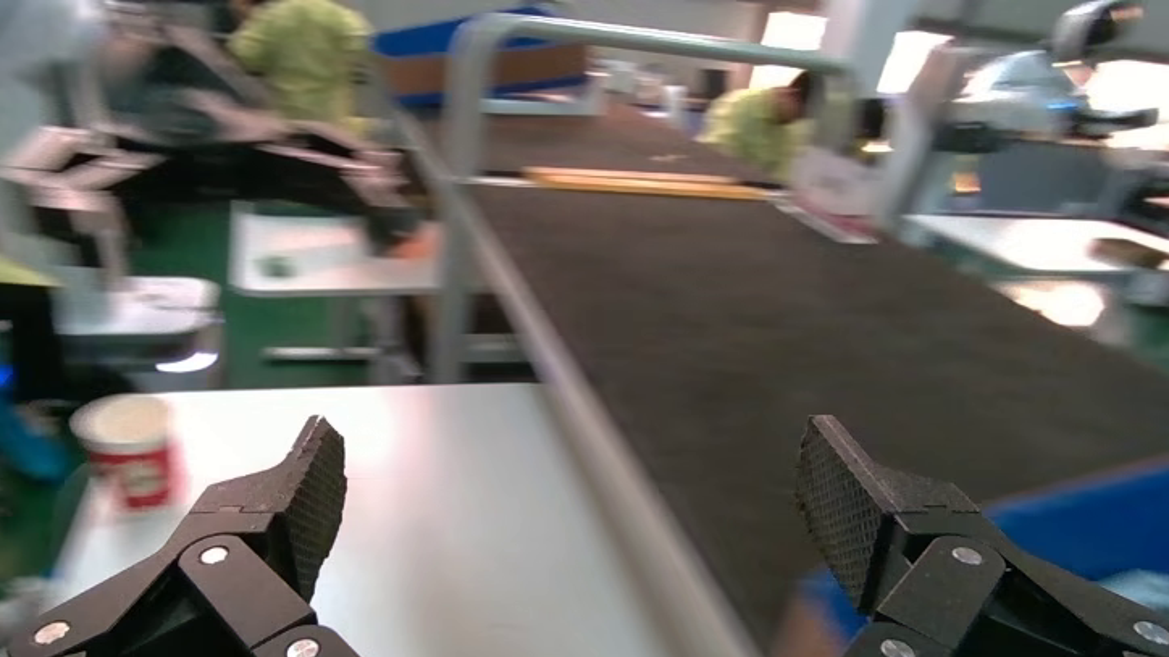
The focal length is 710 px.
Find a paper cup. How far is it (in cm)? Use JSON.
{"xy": [120, 426], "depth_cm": 72.5}
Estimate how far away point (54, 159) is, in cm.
28.6
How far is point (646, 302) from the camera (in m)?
0.833
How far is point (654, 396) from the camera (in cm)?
64.9
